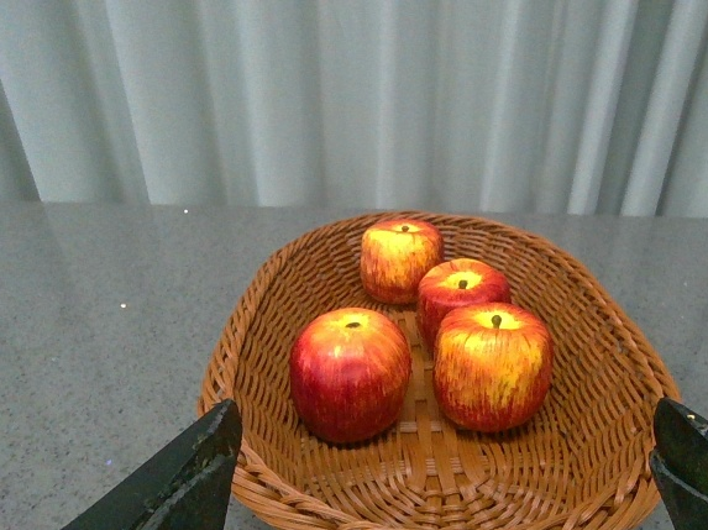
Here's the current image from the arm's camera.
Does the red-and-yellow apple located at column 350, row 363 stretch wider than 0.08 m? True or false?
False
